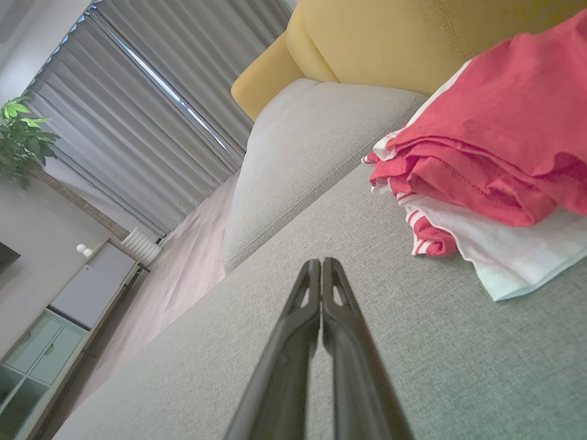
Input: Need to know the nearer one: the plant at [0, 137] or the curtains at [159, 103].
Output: plant
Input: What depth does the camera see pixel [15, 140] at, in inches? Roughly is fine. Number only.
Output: 107
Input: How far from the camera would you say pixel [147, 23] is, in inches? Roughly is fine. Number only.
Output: 122
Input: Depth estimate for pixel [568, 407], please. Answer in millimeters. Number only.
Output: 101
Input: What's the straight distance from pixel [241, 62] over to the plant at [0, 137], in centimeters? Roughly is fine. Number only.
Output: 217
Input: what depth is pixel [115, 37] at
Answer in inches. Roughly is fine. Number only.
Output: 123
